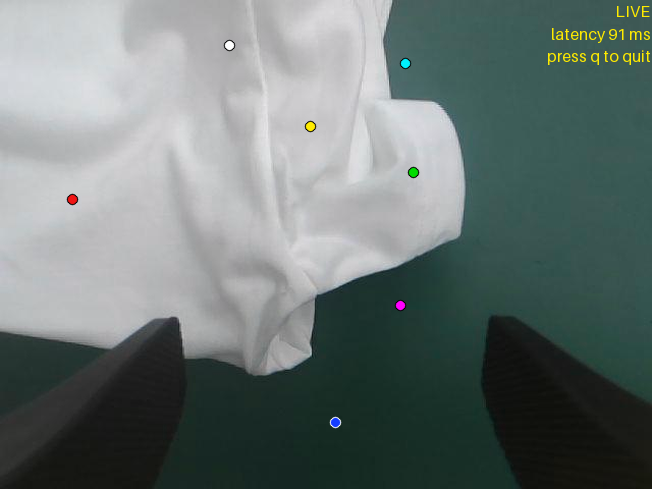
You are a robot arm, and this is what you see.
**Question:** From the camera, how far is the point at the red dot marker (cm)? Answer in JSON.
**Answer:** {"estimate_cm": 20.9}

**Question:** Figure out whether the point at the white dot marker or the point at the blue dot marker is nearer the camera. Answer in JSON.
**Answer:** {"estimate": "point at the white dot marker"}

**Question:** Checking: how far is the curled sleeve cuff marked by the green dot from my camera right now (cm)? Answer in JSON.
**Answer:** {"estimate_cm": 17.6}

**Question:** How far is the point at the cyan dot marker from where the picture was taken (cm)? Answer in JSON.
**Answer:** {"estimate_cm": 20.7}

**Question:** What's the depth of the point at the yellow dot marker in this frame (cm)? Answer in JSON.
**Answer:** {"estimate_cm": 17.4}

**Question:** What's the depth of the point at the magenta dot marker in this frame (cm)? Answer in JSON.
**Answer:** {"estimate_cm": 21.5}

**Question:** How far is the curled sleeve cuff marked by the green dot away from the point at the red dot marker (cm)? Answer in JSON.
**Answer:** {"estimate_cm": 13.9}

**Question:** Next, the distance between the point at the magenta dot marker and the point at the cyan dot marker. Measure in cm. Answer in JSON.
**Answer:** {"estimate_cm": 10.1}

